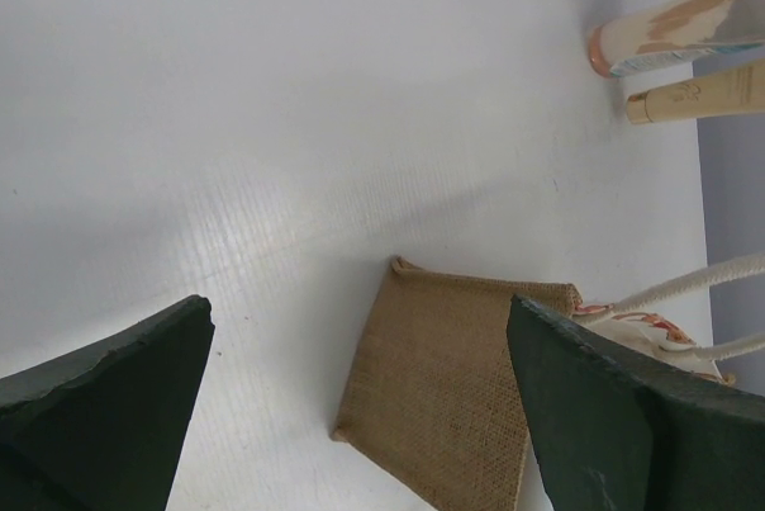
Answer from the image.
The canvas bag @ (431, 408) sideways from the fingers: how far? 0.041 metres to the right
Quick one: lateral offset from the jaws to the cream bottle @ (718, 19)? 0.284 metres to the right
What distance along the pointing axis separates the jaws from the canvas bag @ (431, 408)? 0.030 metres
